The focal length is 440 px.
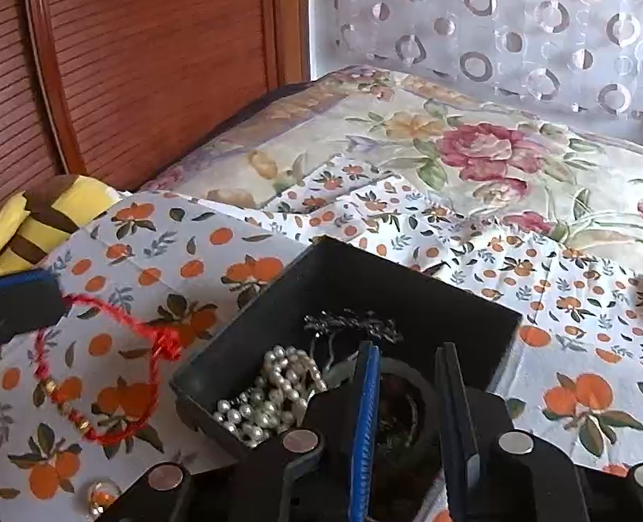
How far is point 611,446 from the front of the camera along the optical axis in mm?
190

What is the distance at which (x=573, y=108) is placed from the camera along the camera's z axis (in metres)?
1.628

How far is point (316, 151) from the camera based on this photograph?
97.2 centimetres

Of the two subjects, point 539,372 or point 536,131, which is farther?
point 536,131

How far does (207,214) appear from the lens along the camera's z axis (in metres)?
0.393

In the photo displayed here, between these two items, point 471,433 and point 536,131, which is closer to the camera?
point 471,433

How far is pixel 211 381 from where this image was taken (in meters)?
0.218

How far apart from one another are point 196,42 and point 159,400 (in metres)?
0.987

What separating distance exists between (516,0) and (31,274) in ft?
6.443

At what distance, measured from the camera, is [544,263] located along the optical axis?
2.215 feet

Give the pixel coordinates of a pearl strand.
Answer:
(271, 388)

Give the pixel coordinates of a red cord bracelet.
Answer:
[113,374]

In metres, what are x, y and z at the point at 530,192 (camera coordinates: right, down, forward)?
(0.436, -0.145, 0.845)

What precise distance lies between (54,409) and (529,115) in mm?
1290

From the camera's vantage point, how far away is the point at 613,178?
0.854m

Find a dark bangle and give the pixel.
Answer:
(416, 403)

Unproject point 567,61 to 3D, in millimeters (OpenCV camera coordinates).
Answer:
(1015, -865, 1521)

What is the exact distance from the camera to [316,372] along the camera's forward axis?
0.226 meters

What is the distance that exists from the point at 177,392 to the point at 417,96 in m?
1.204

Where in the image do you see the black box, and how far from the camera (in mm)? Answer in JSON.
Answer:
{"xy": [237, 339], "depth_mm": 227}
